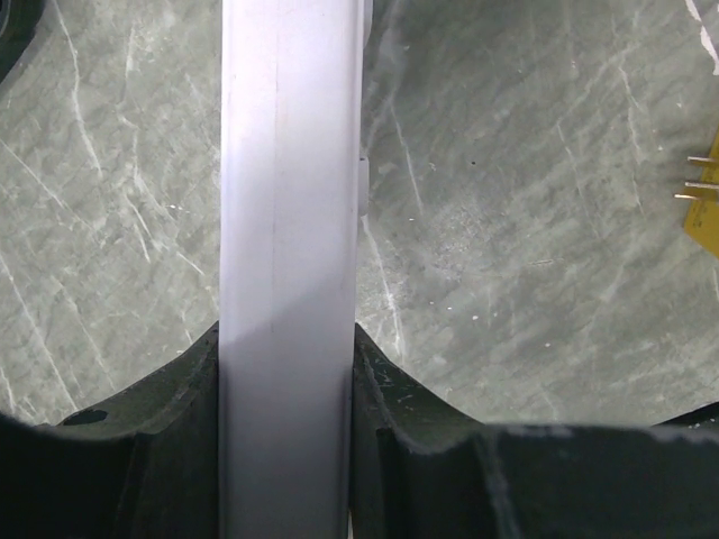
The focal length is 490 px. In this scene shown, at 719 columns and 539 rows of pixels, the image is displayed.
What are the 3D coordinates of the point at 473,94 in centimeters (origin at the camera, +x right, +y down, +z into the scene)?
(5.4, -8.4, 23.8)

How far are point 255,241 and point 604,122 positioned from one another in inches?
8.15

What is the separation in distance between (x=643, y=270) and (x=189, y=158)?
24.8 cm

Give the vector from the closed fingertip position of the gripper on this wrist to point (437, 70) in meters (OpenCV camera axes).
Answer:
(0.057, -0.113, 0.087)

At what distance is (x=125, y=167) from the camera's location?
0.854ft

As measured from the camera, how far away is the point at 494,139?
24.5 cm

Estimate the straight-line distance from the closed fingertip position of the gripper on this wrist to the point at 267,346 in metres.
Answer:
0.047

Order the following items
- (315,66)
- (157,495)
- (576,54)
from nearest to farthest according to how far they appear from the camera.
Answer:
(157,495)
(315,66)
(576,54)

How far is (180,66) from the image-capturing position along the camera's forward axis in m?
0.239

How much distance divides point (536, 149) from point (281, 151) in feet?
0.606

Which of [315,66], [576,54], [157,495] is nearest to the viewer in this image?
[157,495]

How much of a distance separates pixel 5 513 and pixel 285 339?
0.066 metres

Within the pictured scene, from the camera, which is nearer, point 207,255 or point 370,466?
point 370,466

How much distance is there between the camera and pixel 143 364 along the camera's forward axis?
310mm

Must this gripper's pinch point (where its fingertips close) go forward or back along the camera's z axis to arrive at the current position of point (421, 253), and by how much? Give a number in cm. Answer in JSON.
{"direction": "forward", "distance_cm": 12.2}

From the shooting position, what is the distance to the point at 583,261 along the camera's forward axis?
0.266 meters

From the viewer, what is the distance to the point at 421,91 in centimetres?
23.8

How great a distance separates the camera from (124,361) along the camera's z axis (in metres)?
0.310

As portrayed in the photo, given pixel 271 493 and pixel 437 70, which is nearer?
pixel 271 493

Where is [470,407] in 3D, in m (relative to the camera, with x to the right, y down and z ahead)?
(0.067, 0.085, 0.306)

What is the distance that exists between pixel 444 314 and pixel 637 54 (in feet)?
0.506

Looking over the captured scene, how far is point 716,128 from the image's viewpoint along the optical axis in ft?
0.783

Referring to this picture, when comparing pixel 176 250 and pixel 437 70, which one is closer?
pixel 437 70

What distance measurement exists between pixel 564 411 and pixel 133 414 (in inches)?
11.24

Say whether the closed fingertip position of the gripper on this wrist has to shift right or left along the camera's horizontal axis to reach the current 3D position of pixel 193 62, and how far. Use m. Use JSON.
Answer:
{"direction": "left", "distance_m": 0.064}

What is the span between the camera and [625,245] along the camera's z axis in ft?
0.860

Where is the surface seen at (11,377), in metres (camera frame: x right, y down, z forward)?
(-0.249, 0.078, 0.322)
